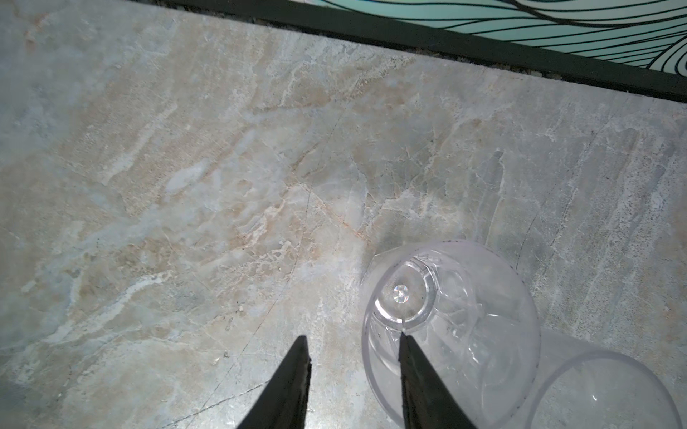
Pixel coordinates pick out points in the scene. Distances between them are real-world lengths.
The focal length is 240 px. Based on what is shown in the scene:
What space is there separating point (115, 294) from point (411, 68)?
29.2 cm

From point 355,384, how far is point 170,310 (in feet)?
0.499

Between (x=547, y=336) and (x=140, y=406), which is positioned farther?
(x=547, y=336)

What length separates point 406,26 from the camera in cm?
22.8

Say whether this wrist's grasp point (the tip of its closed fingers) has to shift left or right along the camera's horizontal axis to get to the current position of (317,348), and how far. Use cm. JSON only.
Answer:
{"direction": "left", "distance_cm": 2.5}

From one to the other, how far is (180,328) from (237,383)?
5.8cm

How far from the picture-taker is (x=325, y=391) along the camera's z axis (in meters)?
0.189

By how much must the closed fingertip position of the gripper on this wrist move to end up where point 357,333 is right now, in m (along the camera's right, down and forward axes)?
(0.007, 0.041, 0.100)

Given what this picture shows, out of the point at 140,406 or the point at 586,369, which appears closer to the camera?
the point at 140,406

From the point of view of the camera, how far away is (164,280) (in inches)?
7.20

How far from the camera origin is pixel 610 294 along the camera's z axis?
0.221m

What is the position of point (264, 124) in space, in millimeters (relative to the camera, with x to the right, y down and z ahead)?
(-69, -68, 199)

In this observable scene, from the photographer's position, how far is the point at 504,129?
0.221m

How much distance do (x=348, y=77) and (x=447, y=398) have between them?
214 mm

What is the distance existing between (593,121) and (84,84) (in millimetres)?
443

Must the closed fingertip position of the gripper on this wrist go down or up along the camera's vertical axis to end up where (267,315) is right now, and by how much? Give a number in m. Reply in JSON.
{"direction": "down", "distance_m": 0.025}

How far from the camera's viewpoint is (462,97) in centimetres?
21.9

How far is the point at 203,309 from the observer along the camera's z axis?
7.25 inches

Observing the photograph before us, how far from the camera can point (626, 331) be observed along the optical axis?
0.220 meters

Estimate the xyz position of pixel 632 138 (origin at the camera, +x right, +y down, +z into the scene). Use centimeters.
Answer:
(27.8, -6.8, 23.5)

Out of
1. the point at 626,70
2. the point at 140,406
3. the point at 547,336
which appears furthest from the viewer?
the point at 626,70

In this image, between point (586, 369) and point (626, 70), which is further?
point (626, 70)

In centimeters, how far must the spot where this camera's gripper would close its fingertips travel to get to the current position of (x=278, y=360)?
12.1

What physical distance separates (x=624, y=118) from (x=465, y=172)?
177 mm

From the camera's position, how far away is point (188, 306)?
7.21 inches

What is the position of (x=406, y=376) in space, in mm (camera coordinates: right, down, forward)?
(20, 52, 82)

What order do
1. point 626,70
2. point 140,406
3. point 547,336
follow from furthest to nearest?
point 626,70, point 547,336, point 140,406
